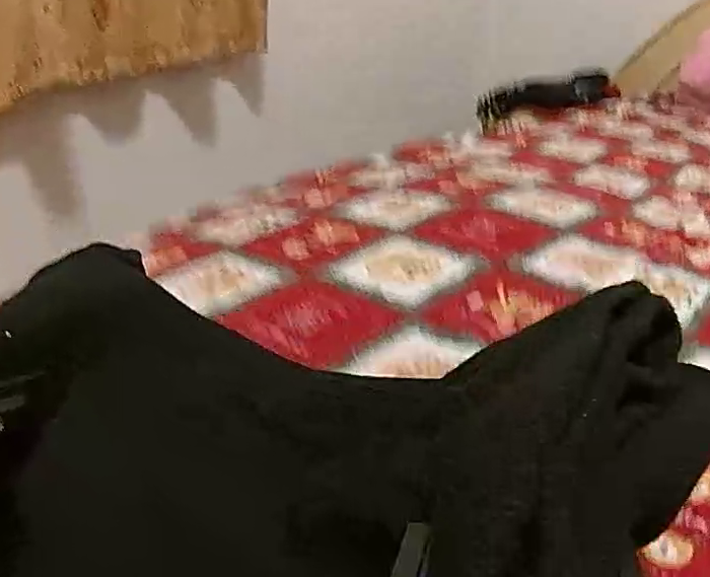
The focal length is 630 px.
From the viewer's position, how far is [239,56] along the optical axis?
139.2 centimetres

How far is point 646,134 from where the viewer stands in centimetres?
83.4

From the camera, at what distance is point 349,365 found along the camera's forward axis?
32.3 cm

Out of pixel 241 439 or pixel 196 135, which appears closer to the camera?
pixel 241 439

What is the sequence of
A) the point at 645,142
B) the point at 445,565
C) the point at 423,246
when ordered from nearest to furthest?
the point at 445,565
the point at 423,246
the point at 645,142

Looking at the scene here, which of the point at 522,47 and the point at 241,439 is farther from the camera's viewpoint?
the point at 522,47

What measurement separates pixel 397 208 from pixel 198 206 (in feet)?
3.178

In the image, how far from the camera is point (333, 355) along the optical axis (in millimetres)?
334

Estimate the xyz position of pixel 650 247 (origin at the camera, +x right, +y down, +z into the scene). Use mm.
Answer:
(220, -35, 436)

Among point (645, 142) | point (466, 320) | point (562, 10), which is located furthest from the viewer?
point (562, 10)

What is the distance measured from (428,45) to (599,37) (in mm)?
515

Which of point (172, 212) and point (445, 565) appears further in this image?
point (172, 212)

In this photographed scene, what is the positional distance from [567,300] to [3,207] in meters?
1.097

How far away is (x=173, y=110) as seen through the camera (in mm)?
1308

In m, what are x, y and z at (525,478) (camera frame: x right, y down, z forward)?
(0.031, 0.035, 0.110)

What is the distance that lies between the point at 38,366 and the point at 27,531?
73 mm

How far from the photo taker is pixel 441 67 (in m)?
1.879

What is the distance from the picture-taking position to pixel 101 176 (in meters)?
1.224

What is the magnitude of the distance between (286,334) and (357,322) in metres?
0.042

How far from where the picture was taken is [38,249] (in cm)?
114.8

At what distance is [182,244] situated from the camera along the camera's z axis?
517 mm

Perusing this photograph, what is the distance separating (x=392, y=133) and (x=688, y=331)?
62.25 inches

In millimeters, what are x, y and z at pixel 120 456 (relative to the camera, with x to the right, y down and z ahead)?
(-88, 57, 213)
